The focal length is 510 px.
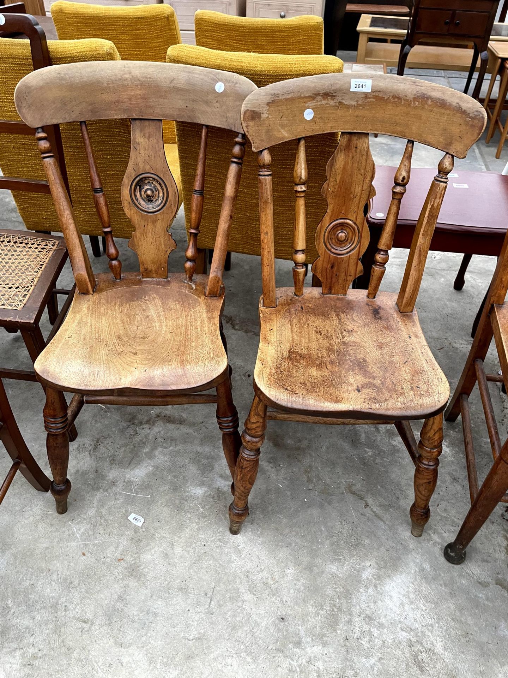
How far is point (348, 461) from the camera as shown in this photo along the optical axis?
5.18 feet

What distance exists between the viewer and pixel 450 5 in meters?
3.58

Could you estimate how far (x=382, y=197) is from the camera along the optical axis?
1553 mm

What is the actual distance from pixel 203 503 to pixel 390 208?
949 mm

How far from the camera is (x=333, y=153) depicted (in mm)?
1283

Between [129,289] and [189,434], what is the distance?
0.54 metres

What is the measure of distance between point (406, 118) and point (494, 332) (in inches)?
22.3

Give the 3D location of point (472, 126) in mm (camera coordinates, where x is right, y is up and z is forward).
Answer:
(481, 468, 1120)

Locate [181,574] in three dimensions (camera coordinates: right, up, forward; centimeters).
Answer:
(-19, -60, 130)

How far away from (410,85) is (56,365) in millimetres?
1006

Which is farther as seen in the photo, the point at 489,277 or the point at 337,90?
the point at 489,277

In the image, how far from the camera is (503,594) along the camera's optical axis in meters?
1.28

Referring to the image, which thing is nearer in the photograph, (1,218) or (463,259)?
(463,259)

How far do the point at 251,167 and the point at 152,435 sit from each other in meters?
0.90

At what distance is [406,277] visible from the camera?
50.9 inches

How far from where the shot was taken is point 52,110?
1.21 metres

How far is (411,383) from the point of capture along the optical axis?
1131 millimetres

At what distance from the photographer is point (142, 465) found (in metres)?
1.55

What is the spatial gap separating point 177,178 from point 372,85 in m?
1.00

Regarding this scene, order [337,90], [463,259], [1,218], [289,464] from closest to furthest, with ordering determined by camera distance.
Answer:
[337,90], [289,464], [463,259], [1,218]

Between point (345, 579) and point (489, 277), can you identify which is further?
point (489, 277)

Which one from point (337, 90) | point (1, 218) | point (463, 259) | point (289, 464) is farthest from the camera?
point (1, 218)

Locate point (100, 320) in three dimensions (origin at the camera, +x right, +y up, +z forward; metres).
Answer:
(-0.39, 0.05, 1.27)
